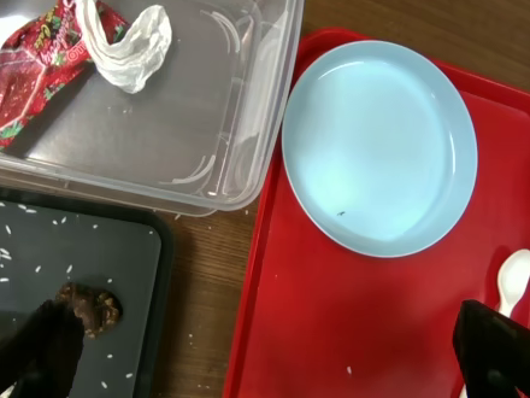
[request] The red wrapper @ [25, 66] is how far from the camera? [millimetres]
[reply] Around 268 millimetres
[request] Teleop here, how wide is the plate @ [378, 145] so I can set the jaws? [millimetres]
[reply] Around 185 millimetres
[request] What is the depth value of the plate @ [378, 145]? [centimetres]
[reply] Around 34.8 centimetres
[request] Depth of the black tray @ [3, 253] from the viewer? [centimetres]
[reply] Around 26.8 centimetres
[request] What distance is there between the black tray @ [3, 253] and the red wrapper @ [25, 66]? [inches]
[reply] Around 5.1 inches
